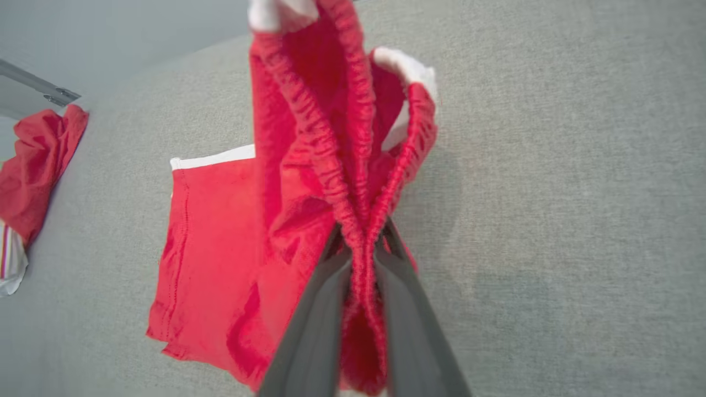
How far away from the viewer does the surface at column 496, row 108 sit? Approx. 7.4 in
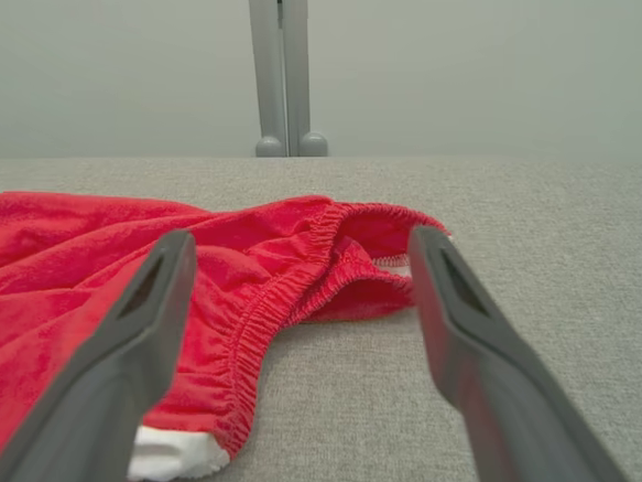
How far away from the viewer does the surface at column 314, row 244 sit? Approx. 10.2 in
